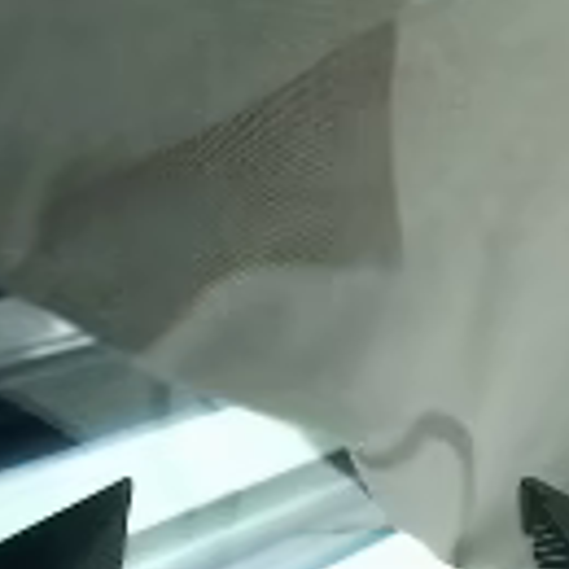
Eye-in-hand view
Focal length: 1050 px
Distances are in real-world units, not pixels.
<question>Can you measure the spot at pixel (111, 431) to the spot at pixel (352, 496)?</question>
<answer>80 millimeters</answer>
<question>Let me know the depth of the spot at pixel (98, 164).</question>
<answer>142 millimeters</answer>
<question>How far is the spot at pixel (80, 444) from me, looking through this camera?</question>
<answer>169 millimeters</answer>
<question>Looking at this photo, would you say the spot at pixel (15, 142) is nearer to the camera than the spot at pixel (111, 431)? (yes/no)</question>
<answer>yes</answer>
